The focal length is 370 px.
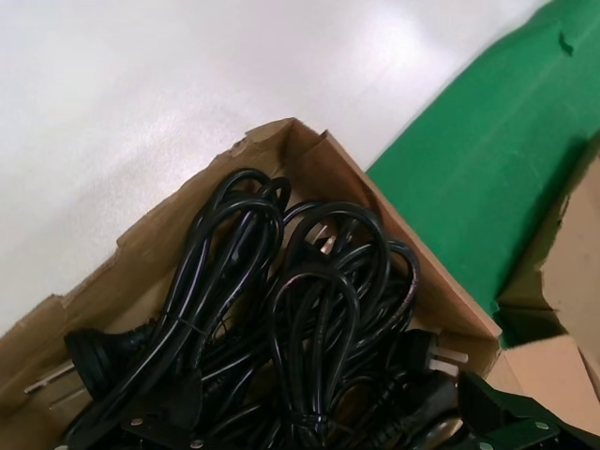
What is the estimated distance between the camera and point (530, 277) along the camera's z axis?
28.8 cm

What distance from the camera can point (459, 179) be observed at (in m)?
0.316

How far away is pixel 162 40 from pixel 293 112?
0.321 feet

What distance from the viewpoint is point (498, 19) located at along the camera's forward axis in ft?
1.241

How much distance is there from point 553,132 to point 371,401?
338mm

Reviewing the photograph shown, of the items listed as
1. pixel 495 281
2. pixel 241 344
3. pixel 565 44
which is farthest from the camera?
pixel 565 44

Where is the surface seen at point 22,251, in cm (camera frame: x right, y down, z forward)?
(-14.9, 1.3, 19.4)

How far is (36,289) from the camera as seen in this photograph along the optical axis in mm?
194

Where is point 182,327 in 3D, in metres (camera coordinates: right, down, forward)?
(-0.061, 0.051, 0.186)

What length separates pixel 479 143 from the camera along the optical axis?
13.00 inches

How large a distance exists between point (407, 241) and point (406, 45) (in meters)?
0.197

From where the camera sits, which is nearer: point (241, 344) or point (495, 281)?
point (241, 344)

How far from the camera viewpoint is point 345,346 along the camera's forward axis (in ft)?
0.565

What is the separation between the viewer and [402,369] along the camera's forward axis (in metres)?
0.238

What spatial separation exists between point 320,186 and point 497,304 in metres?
0.190

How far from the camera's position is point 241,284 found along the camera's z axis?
0.664 ft

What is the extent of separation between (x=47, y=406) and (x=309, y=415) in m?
0.131

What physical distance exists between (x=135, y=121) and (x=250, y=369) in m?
0.163

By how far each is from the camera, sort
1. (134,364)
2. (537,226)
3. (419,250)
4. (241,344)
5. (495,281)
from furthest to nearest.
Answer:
(537,226)
(495,281)
(419,250)
(241,344)
(134,364)

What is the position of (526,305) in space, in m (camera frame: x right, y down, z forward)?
(0.177, 0.061, 0.287)

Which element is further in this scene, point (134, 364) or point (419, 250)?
point (419, 250)

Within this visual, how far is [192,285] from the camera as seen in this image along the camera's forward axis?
191 mm

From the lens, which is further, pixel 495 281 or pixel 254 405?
pixel 495 281
